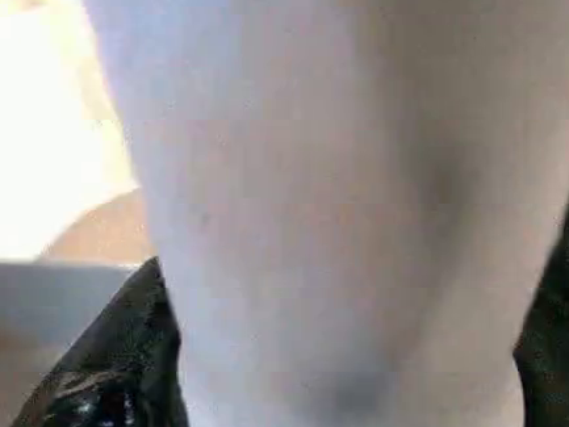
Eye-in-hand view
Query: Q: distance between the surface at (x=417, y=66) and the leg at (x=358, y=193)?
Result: 12 millimeters
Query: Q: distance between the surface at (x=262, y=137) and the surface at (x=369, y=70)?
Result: 11 millimeters
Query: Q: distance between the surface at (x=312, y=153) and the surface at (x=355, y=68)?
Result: 8 millimeters
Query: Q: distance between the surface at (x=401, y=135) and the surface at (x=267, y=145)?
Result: 12 millimeters
